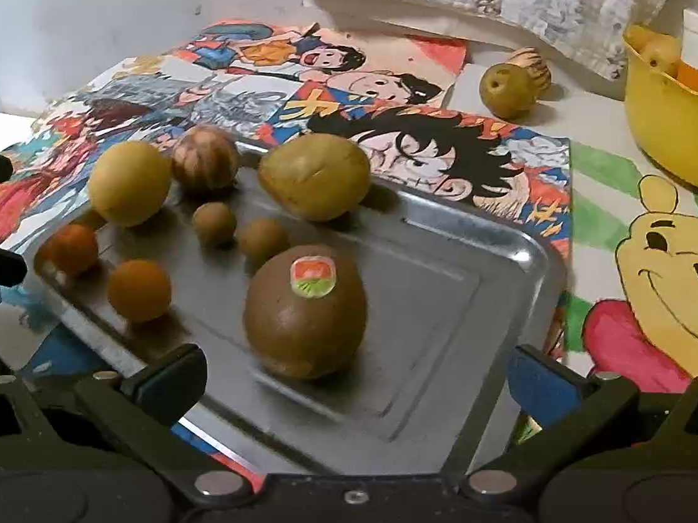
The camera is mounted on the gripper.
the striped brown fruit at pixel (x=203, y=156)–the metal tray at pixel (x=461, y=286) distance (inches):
7.4
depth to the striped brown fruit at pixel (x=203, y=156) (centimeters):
30.5
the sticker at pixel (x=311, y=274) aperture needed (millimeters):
19
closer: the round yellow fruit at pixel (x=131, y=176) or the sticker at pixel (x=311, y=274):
sticker
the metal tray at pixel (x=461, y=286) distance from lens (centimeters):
26.0
